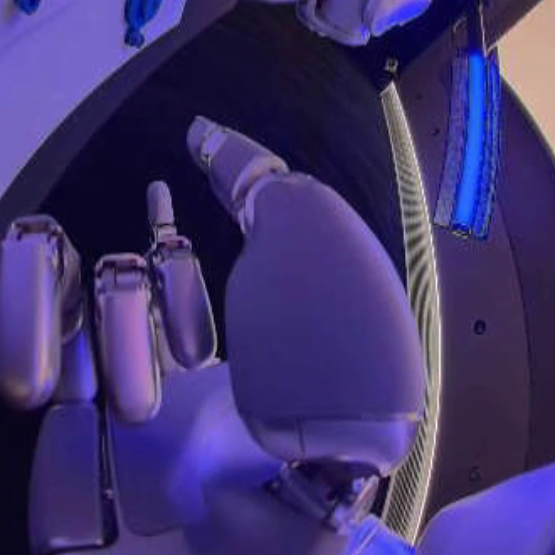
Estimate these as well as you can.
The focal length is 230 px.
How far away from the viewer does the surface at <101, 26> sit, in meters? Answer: 0.117 meters or so.
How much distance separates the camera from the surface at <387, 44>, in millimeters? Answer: Around 1984 millimeters.
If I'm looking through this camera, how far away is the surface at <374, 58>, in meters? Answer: That's 2.089 meters.
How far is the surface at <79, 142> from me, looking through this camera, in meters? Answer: I'd estimate 0.203 meters.
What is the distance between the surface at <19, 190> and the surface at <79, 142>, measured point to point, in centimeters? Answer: About 11.3 centimeters.
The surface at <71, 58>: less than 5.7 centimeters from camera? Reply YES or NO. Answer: NO.
